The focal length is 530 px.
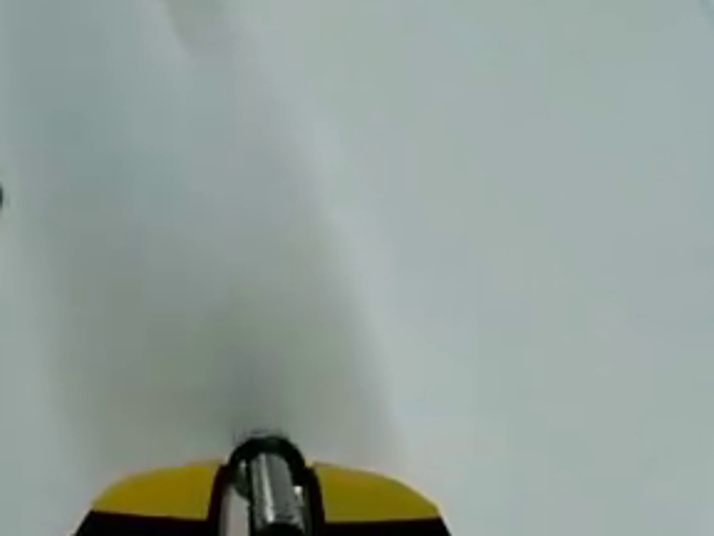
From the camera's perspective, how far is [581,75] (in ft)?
0.567

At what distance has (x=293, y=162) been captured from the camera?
146 millimetres

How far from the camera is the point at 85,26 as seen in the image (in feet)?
0.457

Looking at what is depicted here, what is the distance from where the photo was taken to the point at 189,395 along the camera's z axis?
0.131 m

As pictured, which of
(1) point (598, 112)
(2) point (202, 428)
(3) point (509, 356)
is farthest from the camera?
(1) point (598, 112)

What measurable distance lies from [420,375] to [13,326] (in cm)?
11.5

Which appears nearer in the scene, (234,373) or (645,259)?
(234,373)

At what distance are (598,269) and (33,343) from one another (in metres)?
0.173

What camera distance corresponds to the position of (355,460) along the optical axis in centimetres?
13.8

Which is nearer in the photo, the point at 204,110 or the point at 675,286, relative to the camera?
the point at 204,110

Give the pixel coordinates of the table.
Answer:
(549,127)

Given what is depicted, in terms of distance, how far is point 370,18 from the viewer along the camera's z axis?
0.520 feet

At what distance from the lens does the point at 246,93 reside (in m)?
0.146

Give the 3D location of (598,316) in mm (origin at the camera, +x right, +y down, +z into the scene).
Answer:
(80, 16, 159)

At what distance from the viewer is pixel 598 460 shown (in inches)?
6.03

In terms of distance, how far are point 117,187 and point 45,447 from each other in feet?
0.253

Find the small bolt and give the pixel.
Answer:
(271, 507)

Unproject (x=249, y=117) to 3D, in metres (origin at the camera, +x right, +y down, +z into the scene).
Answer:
(-0.030, -0.043, 0.145)

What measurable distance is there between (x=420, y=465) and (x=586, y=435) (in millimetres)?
58
